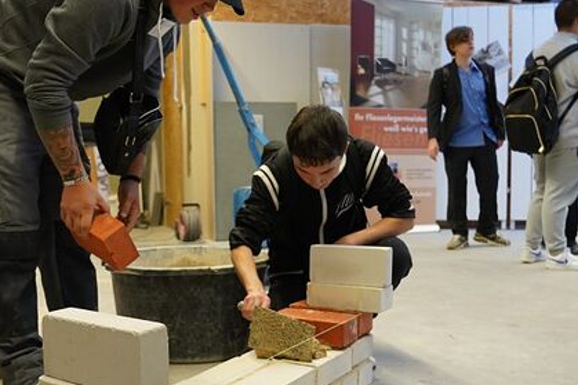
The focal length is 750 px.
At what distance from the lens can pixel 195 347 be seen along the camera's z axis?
2597 millimetres

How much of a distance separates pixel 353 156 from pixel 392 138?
13.5ft

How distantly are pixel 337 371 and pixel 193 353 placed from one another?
2.28ft

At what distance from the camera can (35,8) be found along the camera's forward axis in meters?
1.89

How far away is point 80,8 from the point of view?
1696 mm

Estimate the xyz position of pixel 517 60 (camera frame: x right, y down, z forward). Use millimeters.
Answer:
(2024, -1166, 6922)

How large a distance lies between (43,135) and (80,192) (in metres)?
0.16

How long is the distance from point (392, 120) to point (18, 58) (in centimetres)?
491

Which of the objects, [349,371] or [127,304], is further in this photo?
[127,304]

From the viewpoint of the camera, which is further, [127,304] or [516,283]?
[516,283]

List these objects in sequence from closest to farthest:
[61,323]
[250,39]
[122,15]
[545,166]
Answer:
1. [61,323]
2. [122,15]
3. [545,166]
4. [250,39]

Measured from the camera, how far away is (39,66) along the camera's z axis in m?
1.70

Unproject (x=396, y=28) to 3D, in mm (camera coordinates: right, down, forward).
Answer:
(903, -1385, 6546)

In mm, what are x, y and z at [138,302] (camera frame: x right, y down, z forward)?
(-530, 389, 2585)

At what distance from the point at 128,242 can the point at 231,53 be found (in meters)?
4.25

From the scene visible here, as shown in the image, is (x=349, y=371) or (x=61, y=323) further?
(x=349, y=371)

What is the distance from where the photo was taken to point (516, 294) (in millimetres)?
3828

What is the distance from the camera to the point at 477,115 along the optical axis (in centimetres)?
542

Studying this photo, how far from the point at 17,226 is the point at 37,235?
8 centimetres

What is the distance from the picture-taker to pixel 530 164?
6845mm

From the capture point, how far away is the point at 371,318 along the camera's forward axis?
231 centimetres

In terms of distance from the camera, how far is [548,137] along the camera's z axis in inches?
174

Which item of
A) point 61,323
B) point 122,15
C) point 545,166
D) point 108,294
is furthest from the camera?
point 545,166
